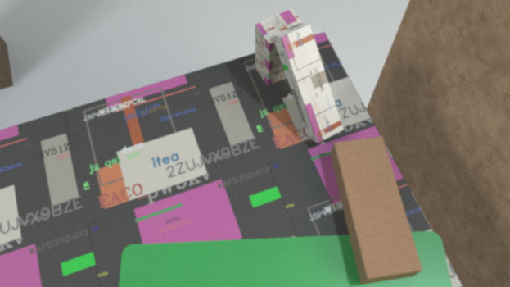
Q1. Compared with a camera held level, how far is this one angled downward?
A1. 65 degrees.

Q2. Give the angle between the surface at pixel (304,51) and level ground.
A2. 46 degrees.

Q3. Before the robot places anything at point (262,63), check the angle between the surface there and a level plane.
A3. 90 degrees.

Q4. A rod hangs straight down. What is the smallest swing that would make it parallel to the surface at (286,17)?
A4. 90 degrees.

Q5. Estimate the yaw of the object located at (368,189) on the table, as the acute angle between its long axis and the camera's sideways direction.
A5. 82 degrees.

